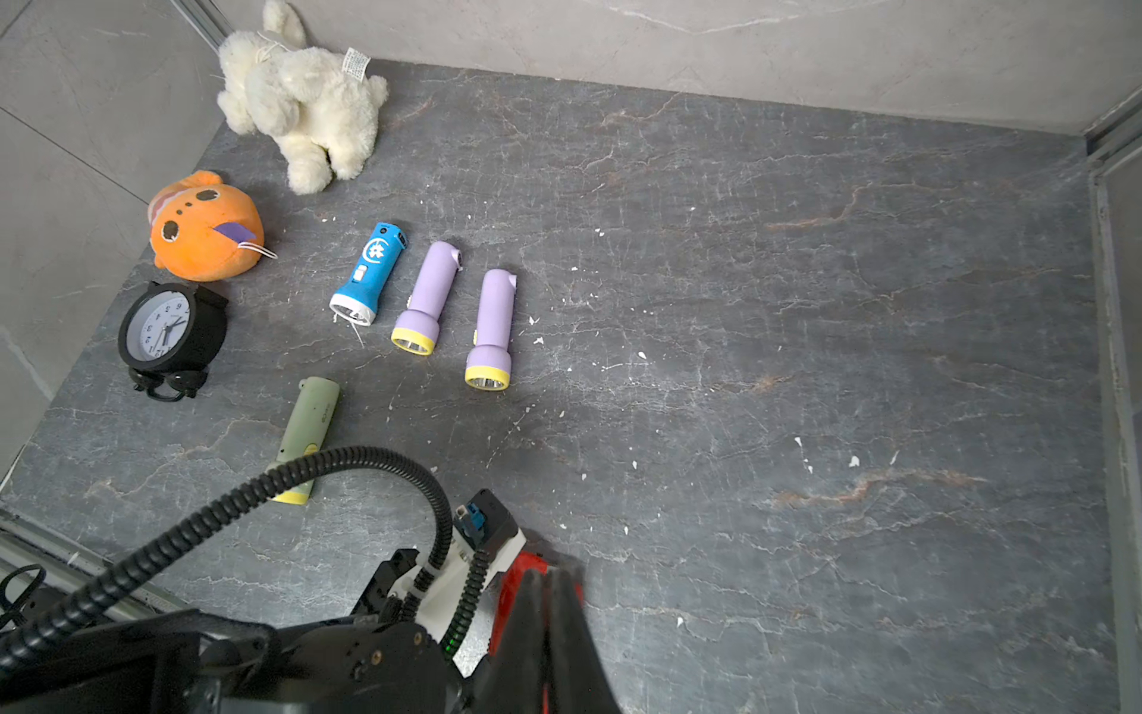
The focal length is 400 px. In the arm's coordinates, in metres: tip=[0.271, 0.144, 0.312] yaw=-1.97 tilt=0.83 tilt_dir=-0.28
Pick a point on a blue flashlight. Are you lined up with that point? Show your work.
Blue flashlight: at (354, 301)
Where the gripper would land if it went straight down: (593, 535)
Error right in the picture ≈ -0.253 m
Error up in the picture ≈ 0.220 m
Picture right, in the arm's axes = (cos(yaw), sin(yaw)) = (cos(-1.97), sin(-1.97)) = (-0.389, -0.921)
Picture up, in the arm's axes = (-sin(yaw), cos(yaw)) = (0.921, -0.389)
Move = error right · picture right + error up · picture up = -0.253 · (-0.389, -0.921) + 0.220 · (0.921, -0.389) = (0.301, 0.147) m
Target = tip + move = (0.271, 0.144) + (0.301, 0.147) = (0.572, 0.291) m
Length of the move = √(0.301² + 0.147²) = 0.335 m
Lined up (within 0.02 m)? 0.335 ≥ 0.02, so no
